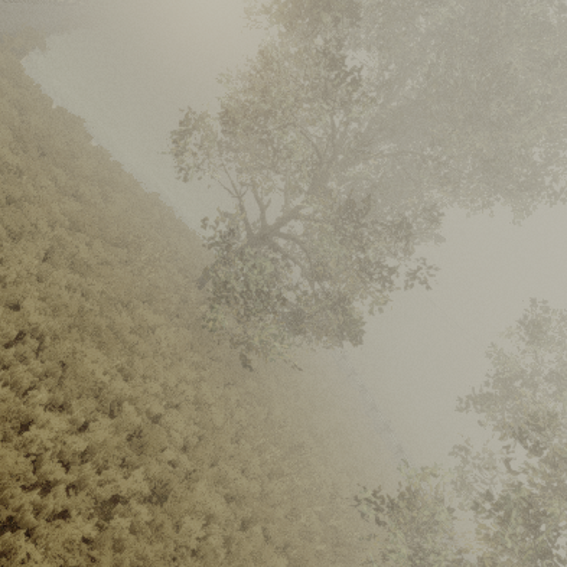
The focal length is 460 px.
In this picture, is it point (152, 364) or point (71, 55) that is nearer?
point (152, 364)

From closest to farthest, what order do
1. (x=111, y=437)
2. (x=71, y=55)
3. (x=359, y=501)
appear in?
(x=111, y=437) → (x=359, y=501) → (x=71, y=55)

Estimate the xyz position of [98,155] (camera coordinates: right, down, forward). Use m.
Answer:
(-8.49, -5.78, 21.07)

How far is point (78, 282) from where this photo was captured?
454 inches

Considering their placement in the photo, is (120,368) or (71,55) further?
(71,55)

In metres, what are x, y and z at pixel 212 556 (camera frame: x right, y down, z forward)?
(-1.34, 5.10, 8.23)

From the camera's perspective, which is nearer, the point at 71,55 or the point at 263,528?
the point at 263,528

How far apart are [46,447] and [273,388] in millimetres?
12908

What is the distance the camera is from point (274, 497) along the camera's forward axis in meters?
12.3

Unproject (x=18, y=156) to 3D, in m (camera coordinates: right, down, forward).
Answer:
(-7.78, -3.66, 13.35)

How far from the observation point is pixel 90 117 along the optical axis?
2717cm

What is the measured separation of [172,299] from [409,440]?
3456 cm

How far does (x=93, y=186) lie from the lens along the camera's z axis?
1690cm

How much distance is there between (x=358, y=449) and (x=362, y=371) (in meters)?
26.0

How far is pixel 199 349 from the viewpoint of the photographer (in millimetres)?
14640

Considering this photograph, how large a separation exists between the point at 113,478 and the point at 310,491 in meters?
8.87

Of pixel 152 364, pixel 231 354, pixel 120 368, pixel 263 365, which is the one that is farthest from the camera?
pixel 263 365

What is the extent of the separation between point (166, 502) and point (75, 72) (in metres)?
34.9

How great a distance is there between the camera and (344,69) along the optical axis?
12.3 metres

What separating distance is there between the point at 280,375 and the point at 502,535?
1204cm

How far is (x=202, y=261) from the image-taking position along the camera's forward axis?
23.3 meters
